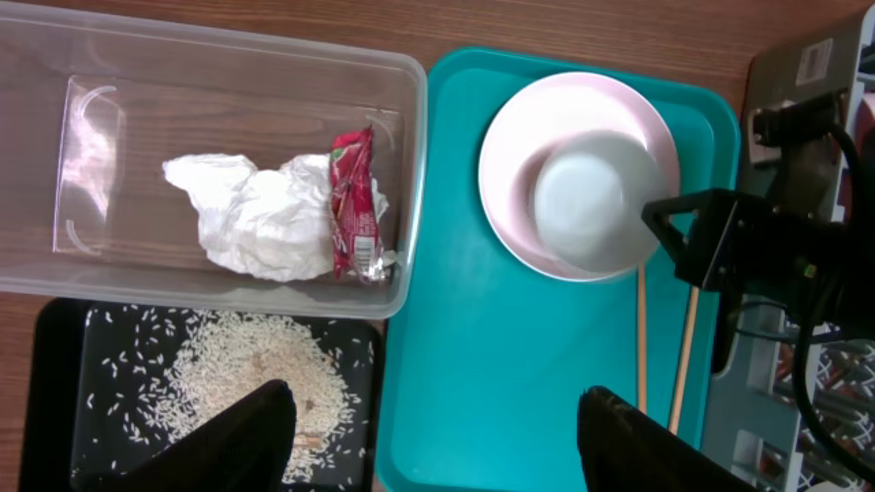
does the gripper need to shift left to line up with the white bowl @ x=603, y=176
No.
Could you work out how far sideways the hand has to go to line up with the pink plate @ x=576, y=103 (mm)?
Right by 125 millimeters.
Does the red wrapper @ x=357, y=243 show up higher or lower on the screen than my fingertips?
Higher.
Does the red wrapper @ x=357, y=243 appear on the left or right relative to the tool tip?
Left.
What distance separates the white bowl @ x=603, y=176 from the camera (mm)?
~417 millimeters.
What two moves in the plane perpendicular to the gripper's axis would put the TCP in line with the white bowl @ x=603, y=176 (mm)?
Right by 154 millimeters, down by 53 millimeters.
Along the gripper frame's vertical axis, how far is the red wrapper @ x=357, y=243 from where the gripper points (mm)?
Down by 86 millimeters.
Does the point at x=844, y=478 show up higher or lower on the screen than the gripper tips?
Lower.
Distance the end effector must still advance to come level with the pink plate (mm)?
~352 millimeters.
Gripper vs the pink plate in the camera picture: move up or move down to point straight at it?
Up.
